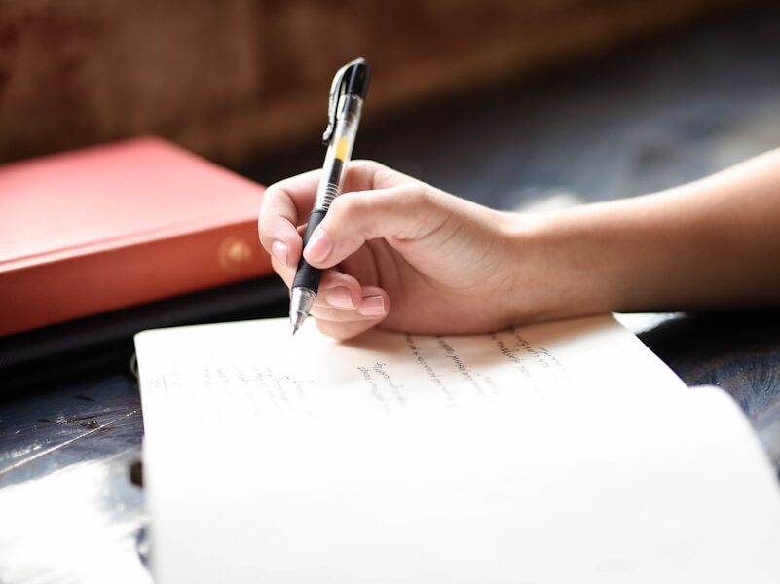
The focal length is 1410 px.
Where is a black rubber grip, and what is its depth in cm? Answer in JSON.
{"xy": [303, 267], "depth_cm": 65.3}
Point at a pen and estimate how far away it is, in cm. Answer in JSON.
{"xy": [331, 173], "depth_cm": 68.7}
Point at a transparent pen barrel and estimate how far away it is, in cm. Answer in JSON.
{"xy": [339, 151], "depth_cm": 69.3}
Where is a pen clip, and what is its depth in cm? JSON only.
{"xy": [335, 98], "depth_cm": 70.9}
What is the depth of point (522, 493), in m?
0.539
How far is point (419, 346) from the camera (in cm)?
68.4
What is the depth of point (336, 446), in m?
0.562
